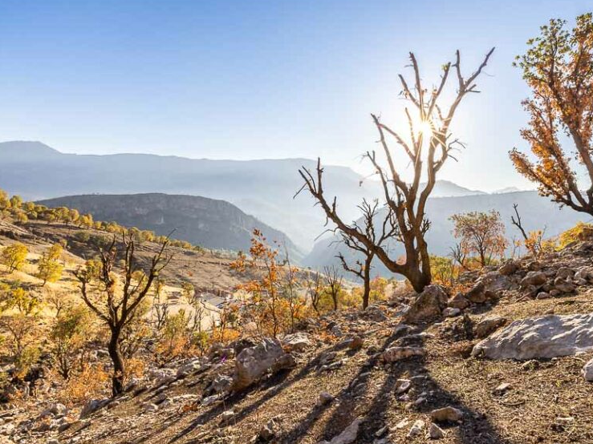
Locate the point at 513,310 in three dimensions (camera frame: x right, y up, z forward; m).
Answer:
(3.88, -1.60, 5.53)

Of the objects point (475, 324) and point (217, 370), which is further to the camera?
point (217, 370)

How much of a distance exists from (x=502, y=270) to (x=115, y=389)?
13.0 m

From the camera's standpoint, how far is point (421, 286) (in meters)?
9.49

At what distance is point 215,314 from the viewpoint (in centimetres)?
7559

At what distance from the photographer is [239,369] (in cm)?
694

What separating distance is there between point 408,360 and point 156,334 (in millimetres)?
41864

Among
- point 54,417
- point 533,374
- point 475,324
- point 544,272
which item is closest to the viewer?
point 533,374

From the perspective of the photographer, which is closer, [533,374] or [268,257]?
[533,374]

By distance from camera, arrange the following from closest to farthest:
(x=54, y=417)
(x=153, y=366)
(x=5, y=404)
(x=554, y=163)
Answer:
(x=54, y=417) → (x=554, y=163) → (x=153, y=366) → (x=5, y=404)

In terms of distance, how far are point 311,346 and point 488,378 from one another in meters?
4.91

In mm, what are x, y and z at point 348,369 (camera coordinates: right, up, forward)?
(944, -2628, 5723)

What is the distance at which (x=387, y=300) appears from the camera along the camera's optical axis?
12.1 m

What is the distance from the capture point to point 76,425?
30.5ft

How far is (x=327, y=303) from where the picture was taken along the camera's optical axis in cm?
3281

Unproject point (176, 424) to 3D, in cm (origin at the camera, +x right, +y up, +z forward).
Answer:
(-230, -397, 664)

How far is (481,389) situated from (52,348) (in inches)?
1524

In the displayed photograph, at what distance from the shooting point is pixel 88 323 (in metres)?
36.2

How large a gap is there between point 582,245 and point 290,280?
395 inches

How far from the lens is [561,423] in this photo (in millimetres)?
2624

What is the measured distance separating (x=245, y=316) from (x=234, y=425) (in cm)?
1211

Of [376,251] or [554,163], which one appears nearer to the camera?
[376,251]

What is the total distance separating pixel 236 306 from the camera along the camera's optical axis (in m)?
16.1
